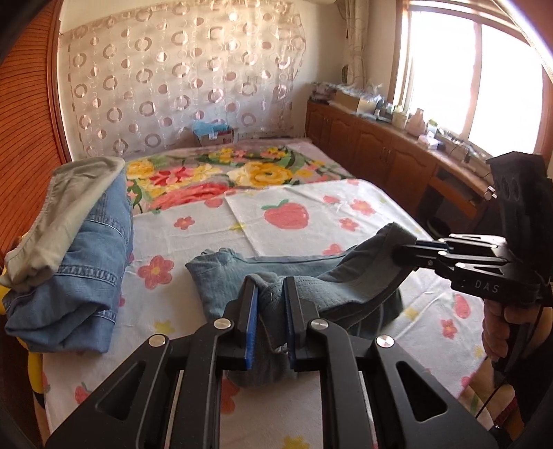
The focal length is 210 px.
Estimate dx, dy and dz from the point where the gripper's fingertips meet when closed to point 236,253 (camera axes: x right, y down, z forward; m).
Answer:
(-0.047, -0.006, 0.163)

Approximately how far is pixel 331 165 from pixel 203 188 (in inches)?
30.92

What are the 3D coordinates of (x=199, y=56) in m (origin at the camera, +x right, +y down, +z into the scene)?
(-0.641, -1.587, 1.347)

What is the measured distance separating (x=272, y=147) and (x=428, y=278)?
126.4 centimetres

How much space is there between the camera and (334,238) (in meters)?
0.331

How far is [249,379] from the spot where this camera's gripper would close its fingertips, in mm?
105

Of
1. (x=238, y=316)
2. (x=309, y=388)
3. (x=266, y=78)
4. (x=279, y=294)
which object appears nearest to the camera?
(x=238, y=316)

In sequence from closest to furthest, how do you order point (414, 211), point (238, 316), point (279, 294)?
point (238, 316) → point (279, 294) → point (414, 211)

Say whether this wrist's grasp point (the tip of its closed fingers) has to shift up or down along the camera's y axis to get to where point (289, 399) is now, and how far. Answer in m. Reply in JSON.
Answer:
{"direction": "down", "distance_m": 0.125}

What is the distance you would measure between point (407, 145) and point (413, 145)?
4.9cm

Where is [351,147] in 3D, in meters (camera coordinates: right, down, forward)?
(0.704, -0.745, 1.672)

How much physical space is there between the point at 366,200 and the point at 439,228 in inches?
55.80

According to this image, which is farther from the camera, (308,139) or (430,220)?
(308,139)

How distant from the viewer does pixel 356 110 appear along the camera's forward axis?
152.0 centimetres

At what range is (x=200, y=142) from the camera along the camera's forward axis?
1.715m

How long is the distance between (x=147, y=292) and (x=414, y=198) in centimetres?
155.7

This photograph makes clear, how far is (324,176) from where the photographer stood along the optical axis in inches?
42.87

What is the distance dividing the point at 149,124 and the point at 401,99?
94.53 inches

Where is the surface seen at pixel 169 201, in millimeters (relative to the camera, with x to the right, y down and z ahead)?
(-401, -123, 774)

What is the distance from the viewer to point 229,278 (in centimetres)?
23.7

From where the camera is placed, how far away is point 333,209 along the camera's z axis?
0.390 m

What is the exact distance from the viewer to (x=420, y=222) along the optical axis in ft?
4.288

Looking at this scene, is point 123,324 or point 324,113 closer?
point 123,324

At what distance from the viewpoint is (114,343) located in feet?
0.572

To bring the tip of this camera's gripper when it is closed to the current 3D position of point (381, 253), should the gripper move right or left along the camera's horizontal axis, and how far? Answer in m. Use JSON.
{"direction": "right", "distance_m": 0.098}

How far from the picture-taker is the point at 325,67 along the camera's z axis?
1761 mm

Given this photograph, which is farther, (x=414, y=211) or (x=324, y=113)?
(x=324, y=113)
